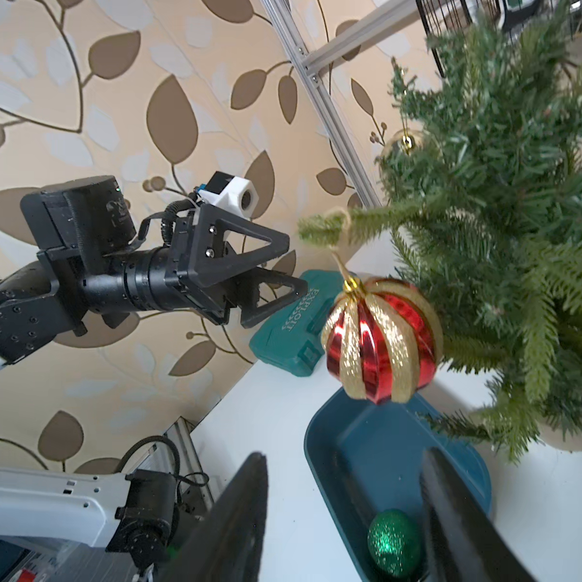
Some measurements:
What depth would a depth sensor at the camera report for the red-and-gold striped ornament?
=> Approximately 182 millimetres.
Width across the red-and-gold striped ornament, please.
=> Somewhere near 73 millimetres.
Estimate the distance that separates the red-and-gold striped ornament @ (382, 330) and the green bauble @ (395, 546).
=> My estimate is 292 millimetres.
What's the range from the camera to the green bauble?
=> The camera is 348 millimetres from the green bauble.
